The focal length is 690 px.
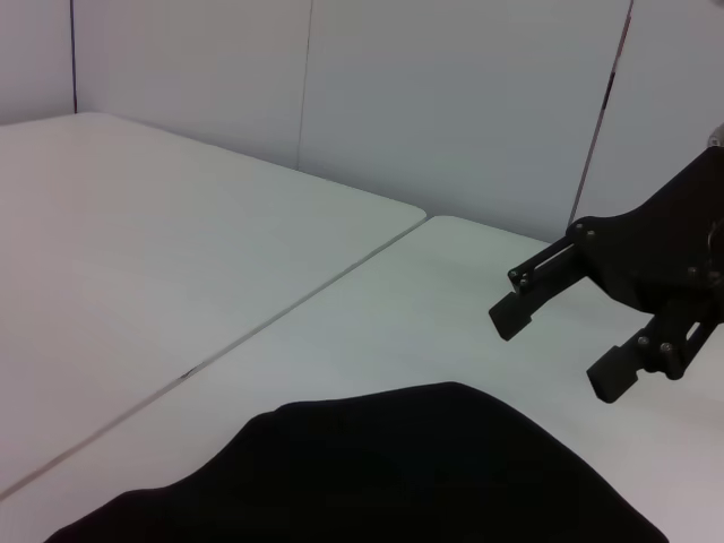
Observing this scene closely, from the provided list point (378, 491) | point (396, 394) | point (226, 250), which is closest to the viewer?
point (378, 491)

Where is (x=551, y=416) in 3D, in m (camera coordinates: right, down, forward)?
(0.144, 0.104, 0.508)

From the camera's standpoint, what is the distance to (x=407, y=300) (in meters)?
0.647

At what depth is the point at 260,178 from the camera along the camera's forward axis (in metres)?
0.907

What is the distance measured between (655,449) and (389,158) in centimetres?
53.5

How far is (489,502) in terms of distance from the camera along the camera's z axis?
1.294 feet

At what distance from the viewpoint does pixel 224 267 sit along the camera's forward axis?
658mm

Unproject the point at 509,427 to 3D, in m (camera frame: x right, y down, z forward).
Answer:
(0.103, 0.101, 0.462)

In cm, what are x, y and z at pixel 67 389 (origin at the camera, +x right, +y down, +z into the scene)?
(-19.0, 7.6, 46.1)

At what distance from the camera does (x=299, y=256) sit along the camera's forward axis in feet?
2.308

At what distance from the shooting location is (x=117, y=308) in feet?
1.841

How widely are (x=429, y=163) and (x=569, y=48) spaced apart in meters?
0.215

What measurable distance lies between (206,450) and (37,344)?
168 millimetres

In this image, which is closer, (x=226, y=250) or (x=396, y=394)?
(x=396, y=394)

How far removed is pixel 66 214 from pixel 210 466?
418 mm

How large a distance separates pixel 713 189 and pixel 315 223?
48.7 centimetres

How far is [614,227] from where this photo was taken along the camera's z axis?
391 mm

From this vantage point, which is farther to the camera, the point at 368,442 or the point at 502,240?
the point at 502,240

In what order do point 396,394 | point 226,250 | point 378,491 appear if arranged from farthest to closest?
point 226,250, point 396,394, point 378,491

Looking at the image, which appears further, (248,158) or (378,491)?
(248,158)

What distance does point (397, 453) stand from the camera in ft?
1.388

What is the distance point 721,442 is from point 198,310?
414 millimetres

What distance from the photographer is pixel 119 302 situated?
57.1 centimetres
